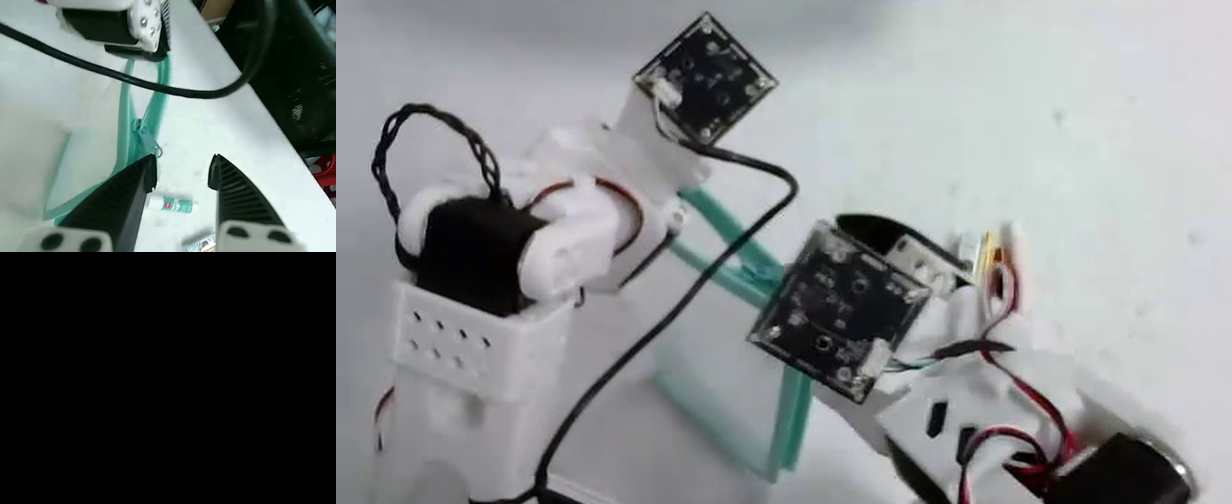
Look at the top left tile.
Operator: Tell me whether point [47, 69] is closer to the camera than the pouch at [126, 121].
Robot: no
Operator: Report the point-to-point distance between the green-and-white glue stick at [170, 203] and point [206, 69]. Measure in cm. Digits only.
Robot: 28.1
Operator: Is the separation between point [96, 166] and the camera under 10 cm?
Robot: no
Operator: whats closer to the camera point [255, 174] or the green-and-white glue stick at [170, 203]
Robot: green-and-white glue stick at [170, 203]
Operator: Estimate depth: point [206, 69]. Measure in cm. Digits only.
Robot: 49.1
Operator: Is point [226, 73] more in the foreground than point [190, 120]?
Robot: no
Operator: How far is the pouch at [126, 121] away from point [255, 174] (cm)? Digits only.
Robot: 35.8
